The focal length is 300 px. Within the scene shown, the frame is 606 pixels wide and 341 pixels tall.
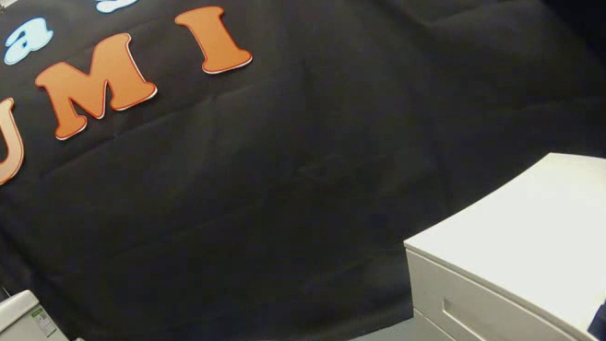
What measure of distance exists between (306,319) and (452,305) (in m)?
0.920

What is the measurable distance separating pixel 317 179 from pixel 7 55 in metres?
1.430

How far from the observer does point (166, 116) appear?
0.909 metres

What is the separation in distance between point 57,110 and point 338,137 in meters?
1.020

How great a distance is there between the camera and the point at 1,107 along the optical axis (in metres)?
0.693

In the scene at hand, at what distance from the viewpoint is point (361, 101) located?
1070 millimetres

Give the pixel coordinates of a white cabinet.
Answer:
(497, 332)

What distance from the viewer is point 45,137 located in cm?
77.3

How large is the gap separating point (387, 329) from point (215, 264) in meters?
0.865

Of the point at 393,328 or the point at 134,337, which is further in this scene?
the point at 393,328

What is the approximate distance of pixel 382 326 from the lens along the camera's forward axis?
115.8cm

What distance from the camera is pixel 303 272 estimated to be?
3.495 ft

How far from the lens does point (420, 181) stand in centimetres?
113.3

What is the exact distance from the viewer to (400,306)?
1180 millimetres

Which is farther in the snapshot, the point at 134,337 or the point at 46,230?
the point at 134,337

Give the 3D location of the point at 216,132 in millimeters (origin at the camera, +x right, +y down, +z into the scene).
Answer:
(-279, -151, 957)

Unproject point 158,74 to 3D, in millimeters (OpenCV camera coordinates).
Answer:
(-459, -407, 893)
